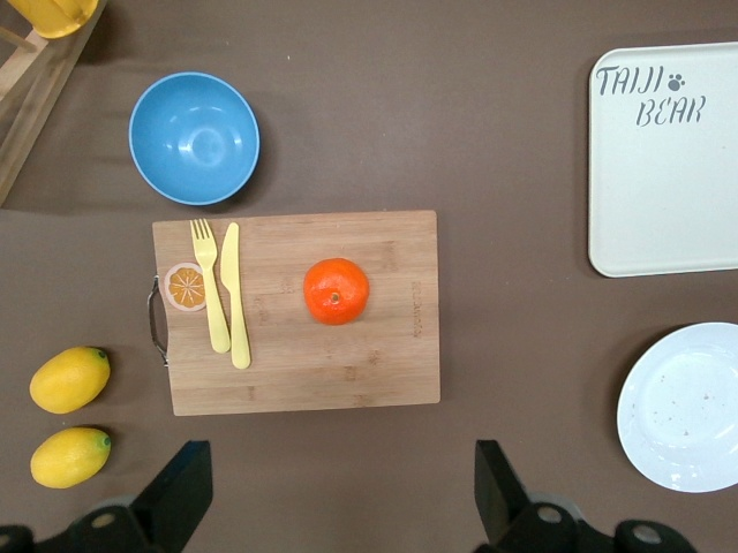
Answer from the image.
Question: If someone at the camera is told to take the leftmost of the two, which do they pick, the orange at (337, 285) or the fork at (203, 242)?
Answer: the fork

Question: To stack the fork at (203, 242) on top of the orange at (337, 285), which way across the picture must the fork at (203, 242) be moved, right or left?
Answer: right

